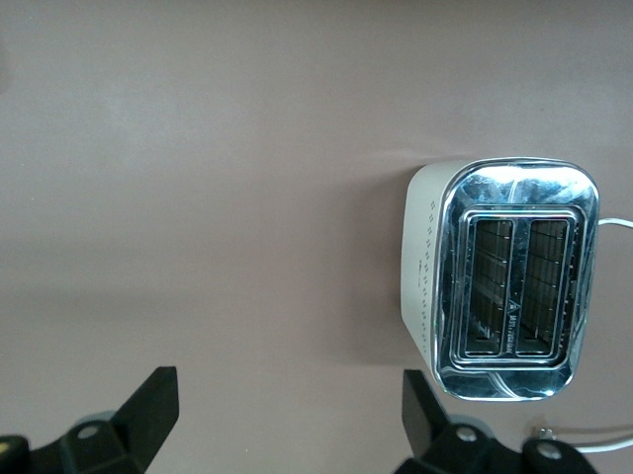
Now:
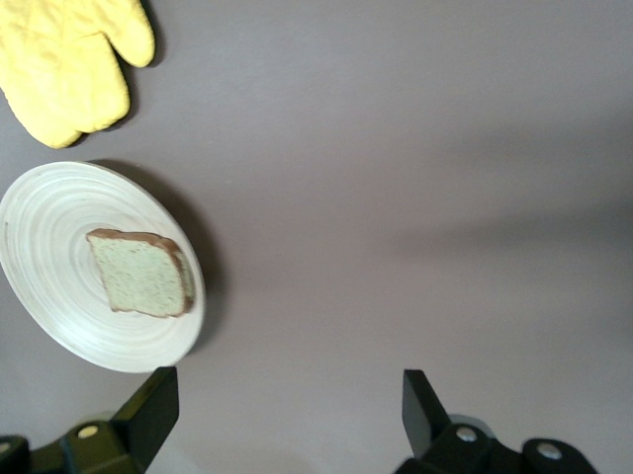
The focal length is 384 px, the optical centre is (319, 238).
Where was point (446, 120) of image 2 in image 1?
[202, 182]
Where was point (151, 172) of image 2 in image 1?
out of view
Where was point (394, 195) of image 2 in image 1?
[163, 228]
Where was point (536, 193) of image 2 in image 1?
[259, 241]
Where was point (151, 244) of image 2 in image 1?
out of view
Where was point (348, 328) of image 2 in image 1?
[120, 333]
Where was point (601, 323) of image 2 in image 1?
[301, 340]
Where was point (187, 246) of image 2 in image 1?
out of view
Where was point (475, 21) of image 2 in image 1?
[223, 123]
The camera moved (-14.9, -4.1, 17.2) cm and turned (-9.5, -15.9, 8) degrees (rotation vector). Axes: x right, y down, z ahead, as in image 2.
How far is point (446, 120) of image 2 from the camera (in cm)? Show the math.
In image 1: (202, 182)
Lens distortion: small
Without the rotation = (202, 182) rotated by (9.5, 15.9, -8) degrees = (299, 128)
Parallax in x = 299 - 446 = -147 px
Pixels from centre = 299 - 319 = -20 px
Depth = (focal length * move right - pixels from centre * move ahead) / parallax = (384 * (-14.9) - (-20) * 17.2) / (-147) = (-5721.6 - (-344)) / (-147) = -5377.6 / (-147) = 36.6 cm
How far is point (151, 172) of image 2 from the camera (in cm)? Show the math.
In image 1: out of view, so can't triangulate
Depth by eye: about 45.8 cm
